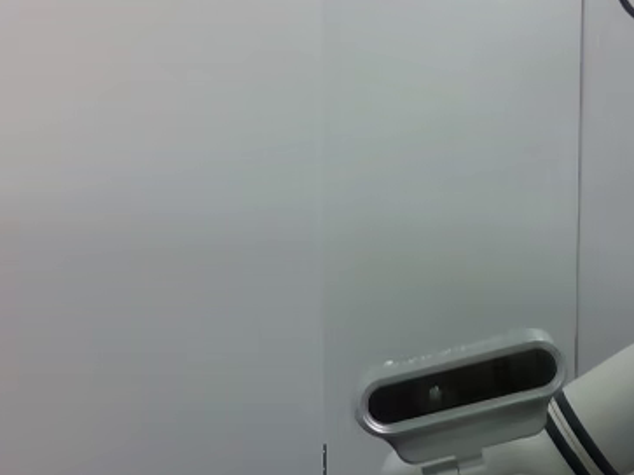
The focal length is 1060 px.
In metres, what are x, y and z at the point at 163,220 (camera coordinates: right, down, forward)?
(-0.127, -0.014, 0.886)

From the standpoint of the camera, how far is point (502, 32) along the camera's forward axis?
0.958 meters

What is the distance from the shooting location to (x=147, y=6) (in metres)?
0.891

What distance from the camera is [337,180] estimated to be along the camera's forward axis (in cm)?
91.8

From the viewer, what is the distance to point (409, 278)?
0.930 metres

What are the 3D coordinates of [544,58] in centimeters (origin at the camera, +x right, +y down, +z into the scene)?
(20.3, -16.0, 96.3)

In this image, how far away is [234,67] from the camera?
2.951ft

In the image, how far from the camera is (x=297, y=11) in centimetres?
91.0

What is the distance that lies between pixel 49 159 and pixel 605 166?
19.43 inches

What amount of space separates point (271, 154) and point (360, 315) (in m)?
0.157

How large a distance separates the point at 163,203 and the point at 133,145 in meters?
0.052

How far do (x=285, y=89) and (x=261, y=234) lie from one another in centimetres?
12.4

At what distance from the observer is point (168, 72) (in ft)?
2.924

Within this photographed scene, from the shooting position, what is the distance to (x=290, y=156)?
0.904 metres

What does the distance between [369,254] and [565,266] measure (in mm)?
183

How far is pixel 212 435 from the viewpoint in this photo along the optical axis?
886 mm

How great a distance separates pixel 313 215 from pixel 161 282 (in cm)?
13.9

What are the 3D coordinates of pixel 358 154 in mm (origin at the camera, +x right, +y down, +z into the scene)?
(36, -72, 925)
